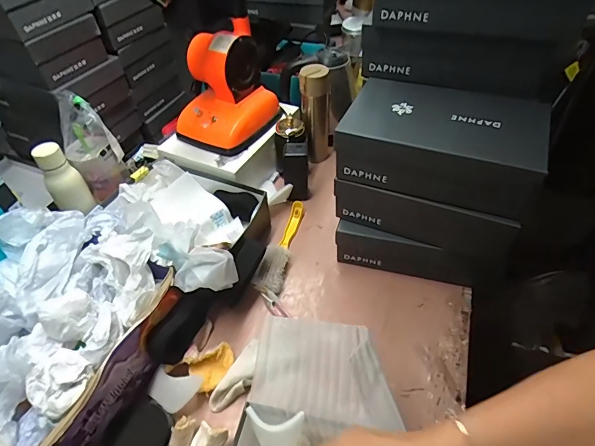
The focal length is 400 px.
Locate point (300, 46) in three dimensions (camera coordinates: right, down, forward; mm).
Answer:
(10, -515, 1162)

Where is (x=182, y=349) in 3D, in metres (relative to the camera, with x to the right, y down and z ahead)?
(-0.187, 0.206, 0.646)

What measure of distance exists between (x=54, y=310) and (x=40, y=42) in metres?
0.510

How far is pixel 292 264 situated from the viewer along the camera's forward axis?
80.2 centimetres

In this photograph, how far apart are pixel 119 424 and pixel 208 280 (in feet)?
0.813

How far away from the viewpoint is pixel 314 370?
0.542 metres

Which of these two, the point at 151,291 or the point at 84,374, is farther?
the point at 151,291

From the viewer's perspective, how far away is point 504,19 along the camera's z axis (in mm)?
621

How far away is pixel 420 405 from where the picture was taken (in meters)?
0.603

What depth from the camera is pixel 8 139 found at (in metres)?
1.015

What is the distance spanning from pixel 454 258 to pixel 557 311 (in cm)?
47.1

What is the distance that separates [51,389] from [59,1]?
0.682 m

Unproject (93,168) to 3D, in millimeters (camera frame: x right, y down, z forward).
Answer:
(-418, -113, 816)

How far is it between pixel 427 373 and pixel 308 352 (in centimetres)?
22.2

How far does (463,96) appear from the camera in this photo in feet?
2.213

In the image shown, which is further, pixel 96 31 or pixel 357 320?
pixel 96 31

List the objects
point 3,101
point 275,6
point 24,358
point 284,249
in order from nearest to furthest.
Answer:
point 24,358
point 284,249
point 3,101
point 275,6

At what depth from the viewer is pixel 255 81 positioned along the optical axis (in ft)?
3.000

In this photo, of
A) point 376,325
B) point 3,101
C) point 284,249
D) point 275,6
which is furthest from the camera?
point 275,6

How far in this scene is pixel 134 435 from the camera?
1.944ft

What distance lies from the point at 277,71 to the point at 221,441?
2.864 feet

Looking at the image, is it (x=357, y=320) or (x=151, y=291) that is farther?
(x=357, y=320)

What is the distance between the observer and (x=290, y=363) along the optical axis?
0.551 metres
